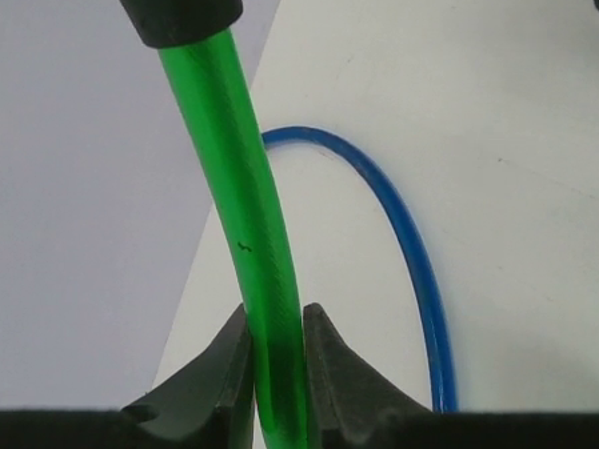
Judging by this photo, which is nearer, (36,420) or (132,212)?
(36,420)

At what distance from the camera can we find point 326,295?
375 millimetres

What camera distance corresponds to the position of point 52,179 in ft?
1.695

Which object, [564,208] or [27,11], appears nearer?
[564,208]

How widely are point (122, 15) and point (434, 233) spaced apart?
367 millimetres

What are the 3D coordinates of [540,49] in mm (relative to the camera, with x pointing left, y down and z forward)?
(-119, -86, 258)

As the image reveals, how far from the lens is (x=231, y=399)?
8.0 centimetres

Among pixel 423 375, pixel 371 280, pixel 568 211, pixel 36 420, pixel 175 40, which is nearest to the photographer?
pixel 36 420

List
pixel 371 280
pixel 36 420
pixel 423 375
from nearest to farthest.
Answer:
pixel 36 420
pixel 423 375
pixel 371 280

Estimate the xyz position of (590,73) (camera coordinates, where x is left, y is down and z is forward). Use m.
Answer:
(-0.130, -0.067, 0.233)

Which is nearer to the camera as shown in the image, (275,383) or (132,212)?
(275,383)

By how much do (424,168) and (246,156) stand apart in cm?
23.8

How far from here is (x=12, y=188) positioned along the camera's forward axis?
504mm

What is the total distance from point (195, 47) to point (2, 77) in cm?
47.5

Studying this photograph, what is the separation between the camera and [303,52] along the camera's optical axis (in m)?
0.475

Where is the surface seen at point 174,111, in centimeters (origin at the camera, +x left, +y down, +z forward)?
(13.0, -11.7, 54.0)

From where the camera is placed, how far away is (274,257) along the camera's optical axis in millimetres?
102

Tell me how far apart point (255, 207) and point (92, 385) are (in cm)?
62.4

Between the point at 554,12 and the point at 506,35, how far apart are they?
27 mm

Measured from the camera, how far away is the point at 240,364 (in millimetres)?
96

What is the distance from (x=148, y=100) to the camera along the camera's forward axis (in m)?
0.526

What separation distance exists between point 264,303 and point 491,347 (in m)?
0.178

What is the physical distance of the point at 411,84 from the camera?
33.7cm
